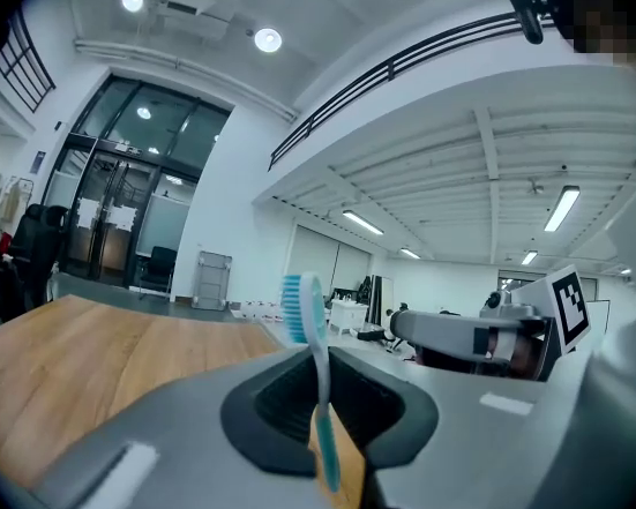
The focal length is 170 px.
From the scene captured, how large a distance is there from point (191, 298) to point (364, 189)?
3.84 metres

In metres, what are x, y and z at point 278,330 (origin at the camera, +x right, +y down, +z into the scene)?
(-0.838, 1.613, 3.446)

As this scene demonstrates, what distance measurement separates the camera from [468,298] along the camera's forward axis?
437.3 cm

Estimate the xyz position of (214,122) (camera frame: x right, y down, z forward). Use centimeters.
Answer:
(-253.3, -324.6, 334.5)

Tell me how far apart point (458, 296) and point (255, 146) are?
724.2 centimetres

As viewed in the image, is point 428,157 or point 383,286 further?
point 383,286

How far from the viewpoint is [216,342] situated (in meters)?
0.58

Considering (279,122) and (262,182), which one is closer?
(262,182)

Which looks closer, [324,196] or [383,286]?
[324,196]

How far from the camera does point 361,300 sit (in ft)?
19.01

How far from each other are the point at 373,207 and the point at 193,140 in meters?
4.26

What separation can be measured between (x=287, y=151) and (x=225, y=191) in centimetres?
152.7

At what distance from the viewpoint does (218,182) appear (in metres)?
3.25

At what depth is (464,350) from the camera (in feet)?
0.33

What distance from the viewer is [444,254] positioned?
4959 millimetres

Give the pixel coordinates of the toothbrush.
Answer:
(323, 421)

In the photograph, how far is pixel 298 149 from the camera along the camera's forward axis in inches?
88.39

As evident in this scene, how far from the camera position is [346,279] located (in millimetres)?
5728
